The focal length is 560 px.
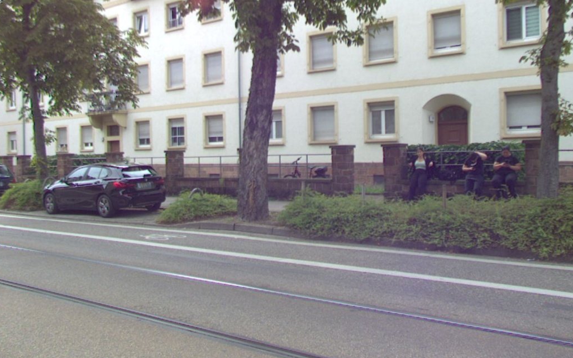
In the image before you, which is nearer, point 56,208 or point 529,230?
point 529,230

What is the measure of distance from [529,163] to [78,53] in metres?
12.8

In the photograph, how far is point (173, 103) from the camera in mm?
28795

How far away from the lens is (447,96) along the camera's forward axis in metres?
20.4

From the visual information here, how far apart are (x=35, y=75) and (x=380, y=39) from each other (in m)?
12.7

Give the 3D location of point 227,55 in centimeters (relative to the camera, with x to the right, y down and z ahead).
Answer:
(-284, -578, 2643)

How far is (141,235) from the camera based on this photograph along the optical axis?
10.8 metres

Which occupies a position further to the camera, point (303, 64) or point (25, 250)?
point (303, 64)

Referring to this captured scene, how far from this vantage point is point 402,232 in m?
9.51

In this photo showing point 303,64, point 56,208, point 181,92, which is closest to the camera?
point 56,208

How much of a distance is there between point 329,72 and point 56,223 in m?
13.1

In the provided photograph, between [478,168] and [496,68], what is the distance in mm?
7008

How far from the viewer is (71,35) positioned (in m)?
16.7

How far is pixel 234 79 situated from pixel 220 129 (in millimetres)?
2513

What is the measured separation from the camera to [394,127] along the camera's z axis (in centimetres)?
2162

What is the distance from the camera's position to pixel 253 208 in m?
12.3

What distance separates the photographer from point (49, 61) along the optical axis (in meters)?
17.0

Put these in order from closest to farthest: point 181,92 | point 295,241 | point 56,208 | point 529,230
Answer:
point 529,230, point 295,241, point 56,208, point 181,92

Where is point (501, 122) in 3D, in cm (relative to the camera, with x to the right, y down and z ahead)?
(733, -188, 1905)

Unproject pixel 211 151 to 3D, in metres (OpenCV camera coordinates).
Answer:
(-3.72, -1.31, 27.37)

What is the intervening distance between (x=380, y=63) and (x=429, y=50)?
203 cm

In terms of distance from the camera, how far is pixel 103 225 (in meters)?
13.1

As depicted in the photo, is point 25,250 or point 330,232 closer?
point 25,250
